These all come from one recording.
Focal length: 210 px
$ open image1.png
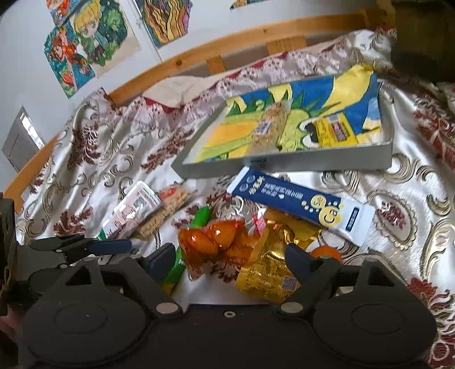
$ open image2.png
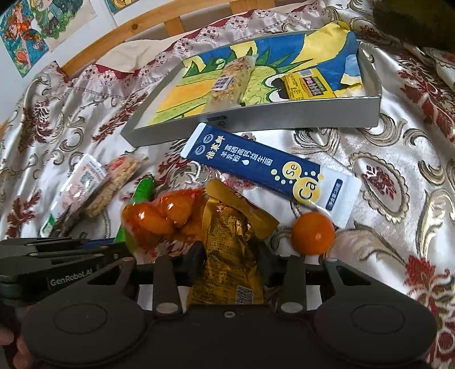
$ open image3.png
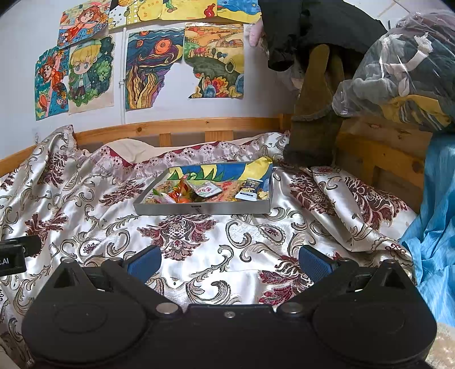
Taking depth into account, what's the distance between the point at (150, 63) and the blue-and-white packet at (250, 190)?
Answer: 74 centimetres
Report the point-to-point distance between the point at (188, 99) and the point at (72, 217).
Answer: 66 centimetres
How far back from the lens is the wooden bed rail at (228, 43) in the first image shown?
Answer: 51 centimetres
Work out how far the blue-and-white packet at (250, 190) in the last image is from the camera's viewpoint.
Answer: 48 centimetres
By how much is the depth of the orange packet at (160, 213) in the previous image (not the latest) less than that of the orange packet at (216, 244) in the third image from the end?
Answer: 5 centimetres
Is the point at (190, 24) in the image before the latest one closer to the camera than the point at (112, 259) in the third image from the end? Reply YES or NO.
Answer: NO
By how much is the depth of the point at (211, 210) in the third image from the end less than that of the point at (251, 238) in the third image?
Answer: 13 centimetres
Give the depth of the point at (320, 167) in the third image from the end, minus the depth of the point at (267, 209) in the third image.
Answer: -23 centimetres
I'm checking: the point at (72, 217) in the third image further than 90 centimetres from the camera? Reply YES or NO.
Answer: NO
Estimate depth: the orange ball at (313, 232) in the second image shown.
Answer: 15 centimetres
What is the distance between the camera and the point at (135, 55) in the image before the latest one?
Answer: 46 centimetres
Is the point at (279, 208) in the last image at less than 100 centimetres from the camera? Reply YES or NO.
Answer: YES
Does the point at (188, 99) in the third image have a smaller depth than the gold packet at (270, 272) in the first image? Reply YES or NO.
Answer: NO
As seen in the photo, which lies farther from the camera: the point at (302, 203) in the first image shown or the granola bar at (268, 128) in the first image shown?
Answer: The granola bar at (268, 128) in the first image shown
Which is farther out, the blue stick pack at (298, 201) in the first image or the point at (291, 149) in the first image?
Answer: The point at (291, 149) in the first image
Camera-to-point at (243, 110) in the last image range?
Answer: 89 centimetres
